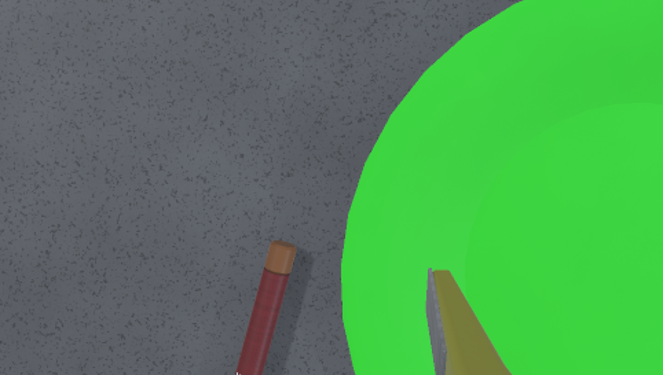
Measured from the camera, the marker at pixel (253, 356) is 13.8 inches away.
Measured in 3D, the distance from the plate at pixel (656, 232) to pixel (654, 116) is 2.1 inches.
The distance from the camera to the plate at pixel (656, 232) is 13.7 inches.
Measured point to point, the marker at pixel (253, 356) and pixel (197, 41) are 5.5 inches apart.
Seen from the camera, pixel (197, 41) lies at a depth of 13.5 inches.
